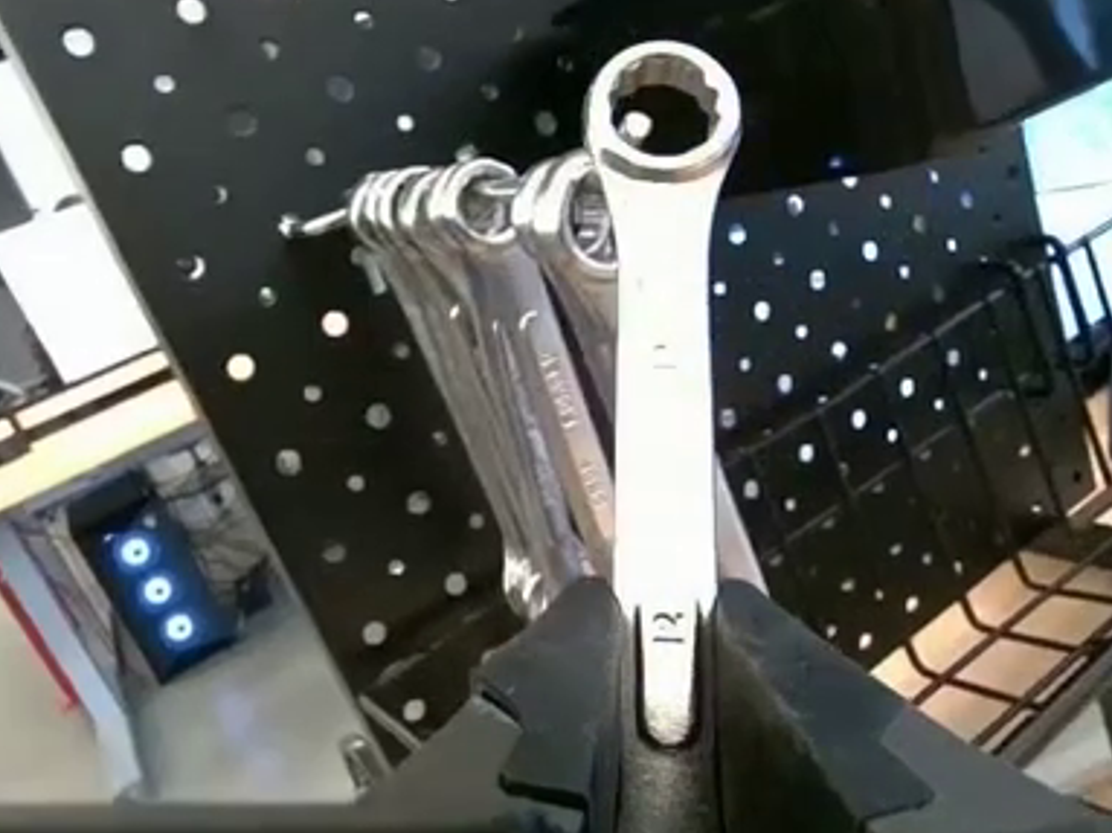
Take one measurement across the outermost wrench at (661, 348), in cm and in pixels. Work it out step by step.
Actual span ~ 7.9 cm
Endpoints: (661, 42), (661, 744)
Span in pixels = 744 - 42 = 702 px
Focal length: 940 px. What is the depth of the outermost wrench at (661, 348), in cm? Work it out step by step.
Distance = focal length * actual span / span in pixels = 940 * 7.9 / 702 = 10.6 cm
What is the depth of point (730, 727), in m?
0.086
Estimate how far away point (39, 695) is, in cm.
277.0
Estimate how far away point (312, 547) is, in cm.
24.2
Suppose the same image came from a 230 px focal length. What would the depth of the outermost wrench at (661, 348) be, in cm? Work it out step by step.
Distance = focal length * actual span / span in pixels = 230 * 7.9 / 702 = 2.6 cm
